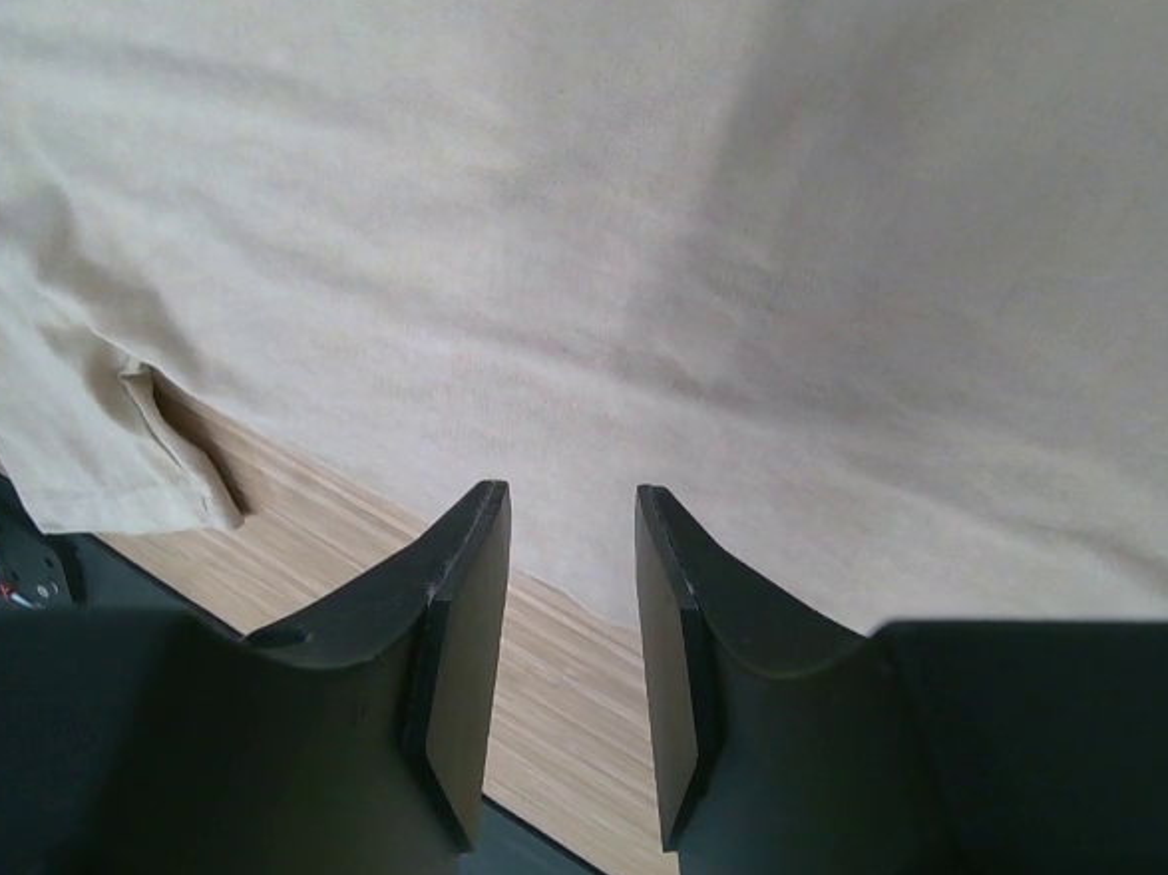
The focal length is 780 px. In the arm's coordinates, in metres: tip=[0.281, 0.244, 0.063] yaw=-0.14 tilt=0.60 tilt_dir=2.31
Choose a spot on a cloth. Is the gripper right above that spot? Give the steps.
Cloth: pixel (810, 229)
Spot straight below the gripper: (667, 390)
Offset right in the picture ≈ 0.029 m
Offset up in the picture ≈ 0.044 m
Picture right, in the arm's axes = (cos(yaw), sin(yaw)) = (cos(-0.14), sin(-0.14)) = (0.990, -0.140)
Picture up, in the arm's axes = (-sin(yaw), cos(yaw)) = (0.140, 0.990)
Move = offset right × picture right + offset up × picture up = 0.029 × (0.990, -0.140) + 0.044 × (0.140, 0.990) = (0.035, 0.039) m
Goal = tip + move = (0.281, 0.244) + (0.035, 0.039) = (0.316, 0.283) m
Length of the move = √(0.035² + 0.039²) = 0.052 m
Lined up (within 0.02 m)? 0.052 ≥ 0.02, so no
